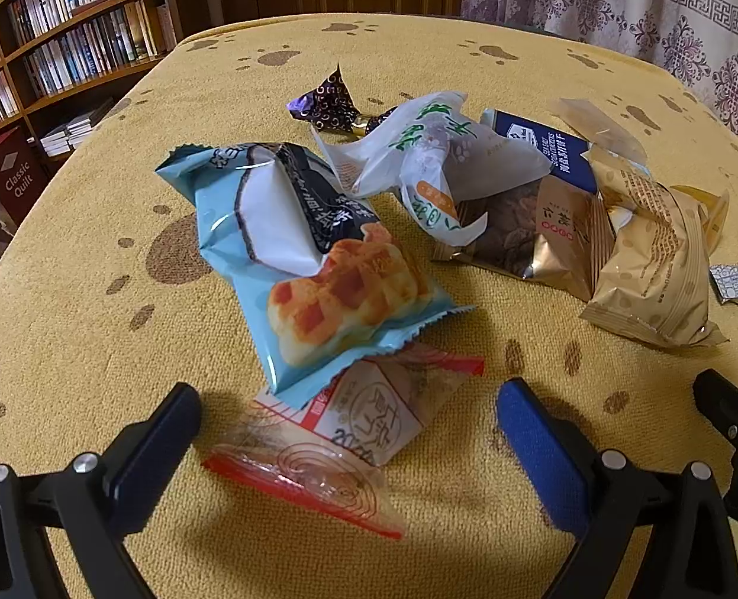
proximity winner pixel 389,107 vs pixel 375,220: Pixel 375,220.
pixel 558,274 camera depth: 13 centimetres.
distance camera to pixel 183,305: 13 centimetres.
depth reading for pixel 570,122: 21 centimetres.
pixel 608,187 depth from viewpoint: 14 centimetres.
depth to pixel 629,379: 12 centimetres.
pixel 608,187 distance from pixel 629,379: 9 centimetres.
